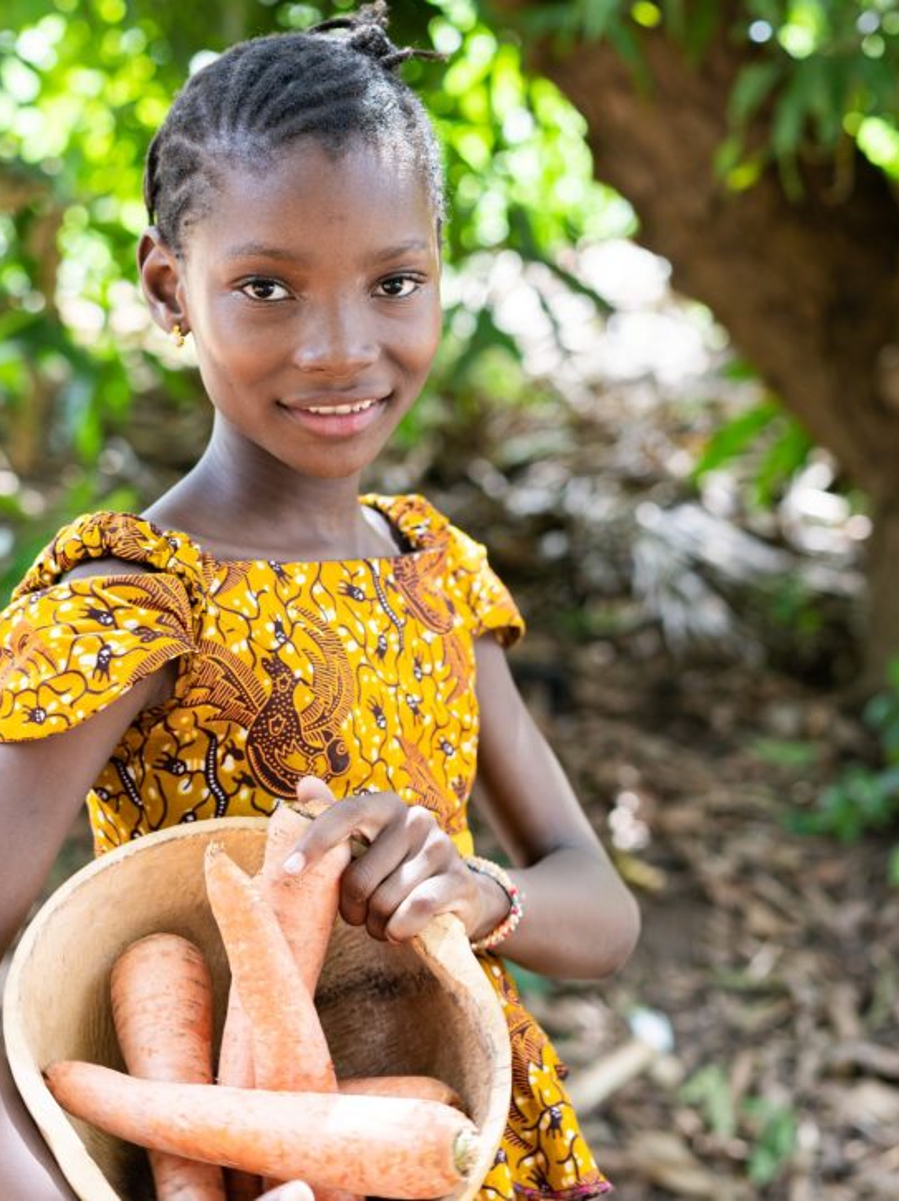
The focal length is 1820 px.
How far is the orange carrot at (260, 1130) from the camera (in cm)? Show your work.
Endpoints: (63, 1106), (477, 1152)
Real size ≈ 23.8 cm
Apparent size = √((477 - 63)² + (1152 - 1106)²) = 417 px
Distance from the camera = focal length · real size / apparent size = 1820 · 23.8 / 417 = 103.9 cm
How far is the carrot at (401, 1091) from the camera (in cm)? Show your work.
Endpoints: (340, 1080), (461, 1097)
Real size ≈ 7.4 cm
Apparent size = √((461 - 340)² + (1097 - 1080)²) = 122 px
Distance from the camera = focal length · real size / apparent size = 1820 · 7.4 / 122 = 110.4 cm
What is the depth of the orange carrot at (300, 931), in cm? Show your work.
Endpoints: (306, 803), (244, 1088)
Real size ≈ 17.9 cm
Apparent size = √((306 - 244)² + (1088 - 803)²) = 292 px
Distance from the camera = focal length · real size / apparent size = 1820 · 17.9 / 292 = 111.6 cm
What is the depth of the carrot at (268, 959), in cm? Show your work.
Endpoints: (225, 853), (246, 1088)
Real size ≈ 14.0 cm
Apparent size = √((246 - 225)² + (1088 - 853)²) = 236 px
Distance from the camera = focal length · real size / apparent size = 1820 · 14.0 / 236 = 108.0 cm
